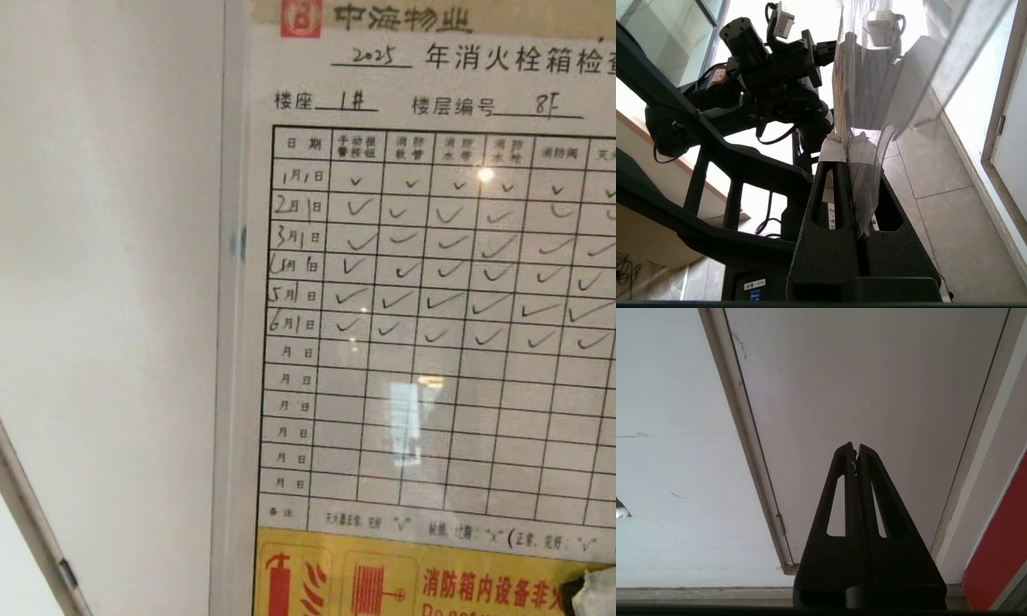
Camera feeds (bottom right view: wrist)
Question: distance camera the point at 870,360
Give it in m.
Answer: 0.550 meters

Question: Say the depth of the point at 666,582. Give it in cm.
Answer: 114.7 centimeters

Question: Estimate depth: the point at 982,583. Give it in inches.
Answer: 33.4 inches

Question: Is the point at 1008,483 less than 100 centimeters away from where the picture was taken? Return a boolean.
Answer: True

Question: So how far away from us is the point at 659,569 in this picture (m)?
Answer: 1.079 meters

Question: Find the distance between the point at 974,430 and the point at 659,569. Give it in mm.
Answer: 1180 millimeters

